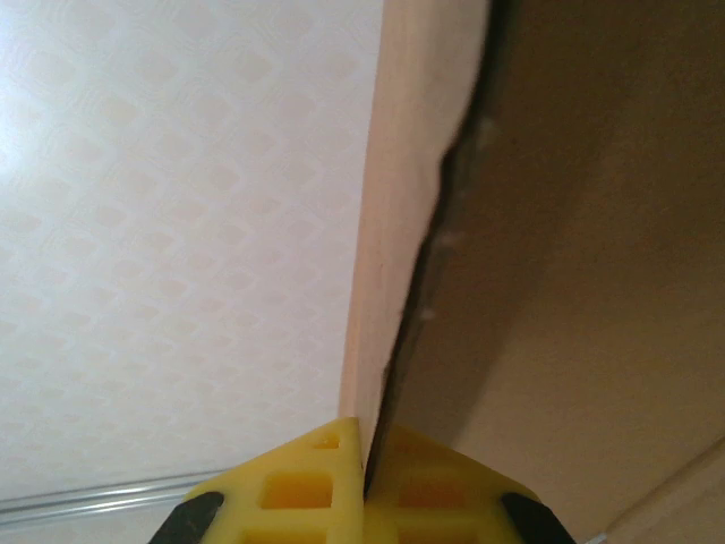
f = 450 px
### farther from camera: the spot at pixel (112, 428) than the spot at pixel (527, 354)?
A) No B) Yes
B)

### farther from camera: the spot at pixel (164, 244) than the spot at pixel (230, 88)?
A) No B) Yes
B)

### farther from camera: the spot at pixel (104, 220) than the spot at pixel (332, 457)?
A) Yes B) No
A)

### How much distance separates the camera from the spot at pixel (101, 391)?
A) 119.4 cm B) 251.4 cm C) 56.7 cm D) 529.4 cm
C)

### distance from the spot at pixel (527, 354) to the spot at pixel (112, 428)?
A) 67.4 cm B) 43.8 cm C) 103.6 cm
A)

